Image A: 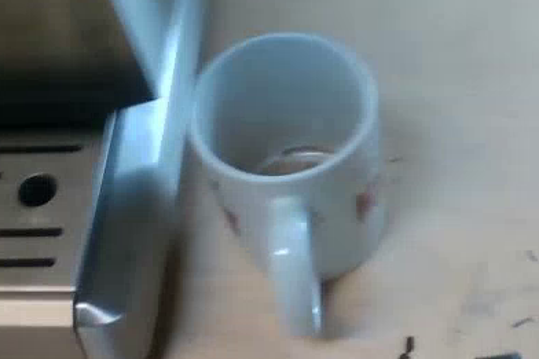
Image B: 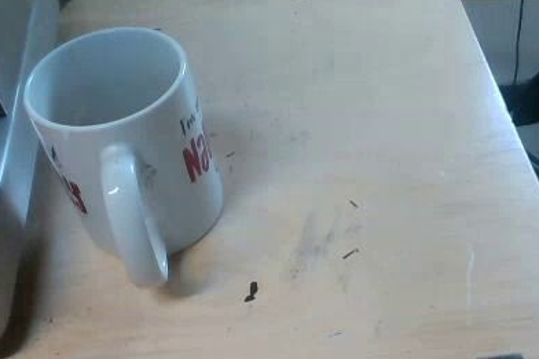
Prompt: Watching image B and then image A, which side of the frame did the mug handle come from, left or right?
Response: left

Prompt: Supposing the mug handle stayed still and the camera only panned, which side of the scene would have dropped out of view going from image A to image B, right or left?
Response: left

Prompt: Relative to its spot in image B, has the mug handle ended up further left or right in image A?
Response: right

